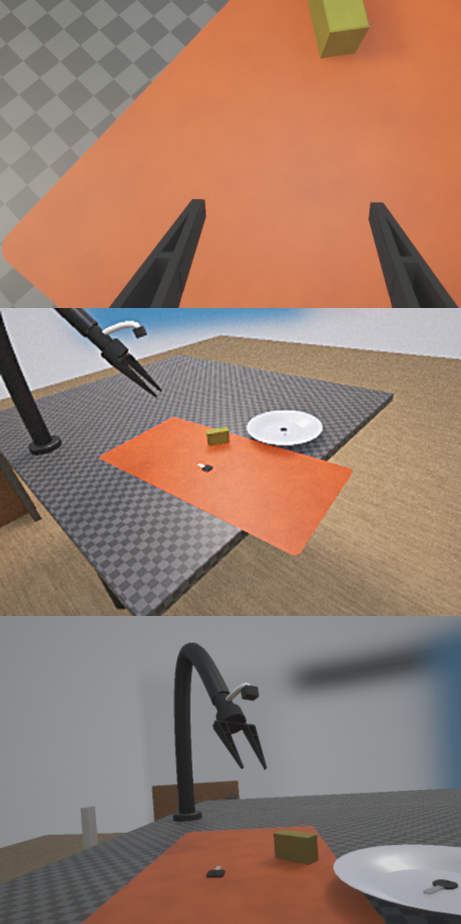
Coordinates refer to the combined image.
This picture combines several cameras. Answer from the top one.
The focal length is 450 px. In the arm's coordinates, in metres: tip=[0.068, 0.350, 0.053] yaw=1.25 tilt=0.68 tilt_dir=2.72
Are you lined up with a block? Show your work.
Block: at (337, 15)
Spot straight below the gripper: (267, 229)
Offset right in the image ≈ 0.037 m
Offset up in the image ≈ 0.128 m
Image right, in the arm's axes = (cos(yaw), sin(yaw)) = (cos(1.25), sin(1.25)) = (0.315, 0.949)
Image up, in the arm's axes = (-sin(yaw), cos(yaw)) = (-0.949, 0.315)
Move = offset right × image right + offset up × image up = 0.037 × (0.315, 0.949) + 0.128 × (-0.949, 0.315) = (-0.110, 0.075) m
Target = tip + move = (0.068, 0.350) + (-0.110, 0.075) = (-0.042, 0.425) m
Length of the move = √((-0.110)² + 0.075²) = 0.133 m
Lined up (within 0.02 m)? 0.133 ≥ 0.02, so no
